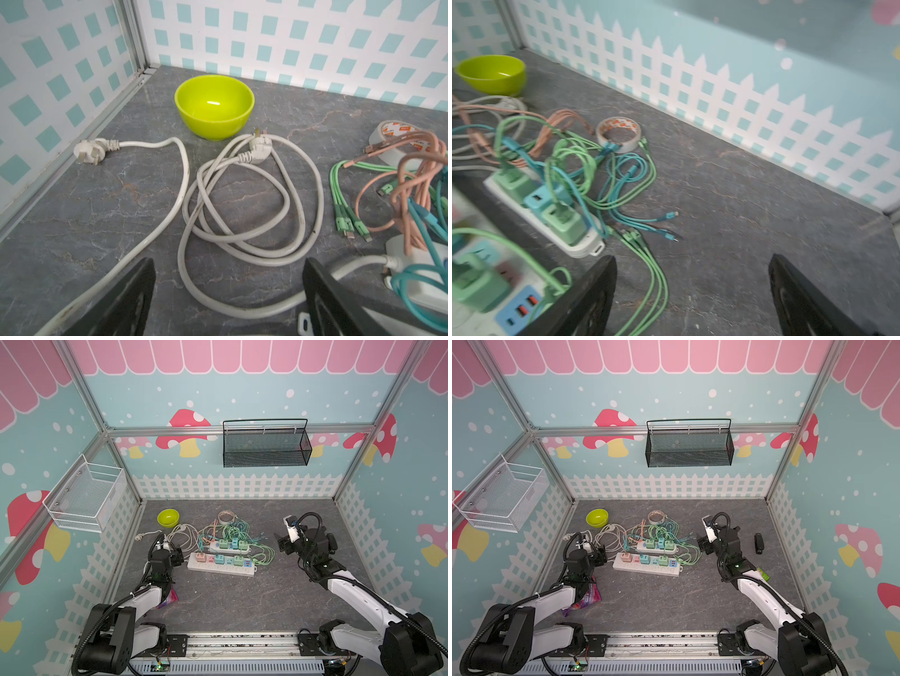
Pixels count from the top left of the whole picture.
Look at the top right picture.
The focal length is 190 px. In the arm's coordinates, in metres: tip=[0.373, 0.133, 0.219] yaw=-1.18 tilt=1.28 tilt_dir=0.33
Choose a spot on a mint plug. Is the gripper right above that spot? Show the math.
Mint plug: at (561, 221)
Going straight down, the gripper lands at: (661, 331)
Error right in the image ~ -0.135 m
Error up in the image ~ 0.080 m
Image right, in the arm's axes = (cos(yaw), sin(yaw)) = (cos(-1.18), sin(-1.18)) = (0.381, -0.925)
Image up, in the arm's axes = (-sin(yaw), cos(yaw)) = (0.925, 0.381)
Move = error right * image right + error up * image up = -0.135 * (0.381, -0.925) + 0.080 * (0.925, 0.381) = (0.023, 0.155) m
Goal = tip + move = (0.373, 0.133) + (0.023, 0.155) = (0.396, 0.288) m
Distance to move = sqrt(0.023**2 + 0.155**2) = 0.157 m
Lined up (within 0.02 m)? 0.157 >= 0.02, so no
